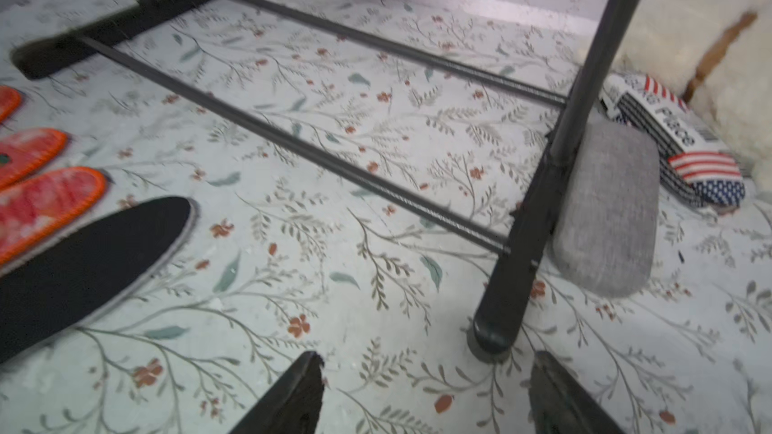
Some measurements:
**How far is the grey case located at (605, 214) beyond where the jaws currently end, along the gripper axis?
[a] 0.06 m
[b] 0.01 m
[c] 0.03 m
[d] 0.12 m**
d

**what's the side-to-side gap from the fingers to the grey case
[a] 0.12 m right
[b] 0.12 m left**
a

